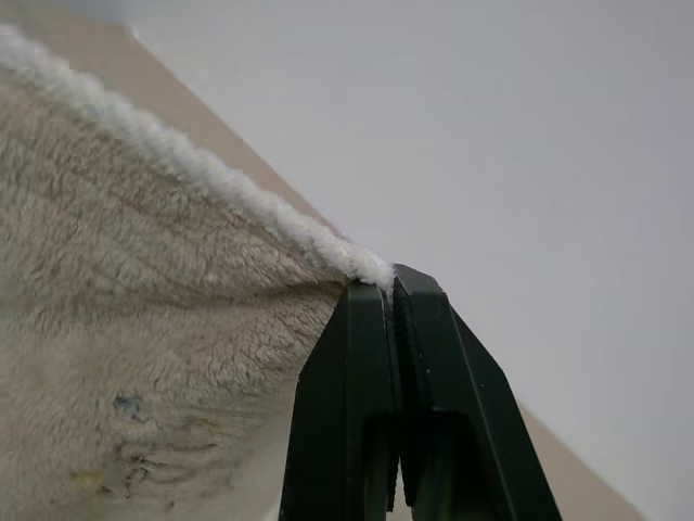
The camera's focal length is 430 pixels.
depth reading for point [335, 315]	76 millimetres
sensor-to-point [113, 123] distance	74 millimetres
closer to camera (point [144, 390] vs point [450, 321])	Point [450, 321]
depth reading for point [240, 458]	111 millimetres
lens-to-point [128, 183] distance	78 millimetres
point [335, 315] ↔ point [240, 458] distance	61 millimetres
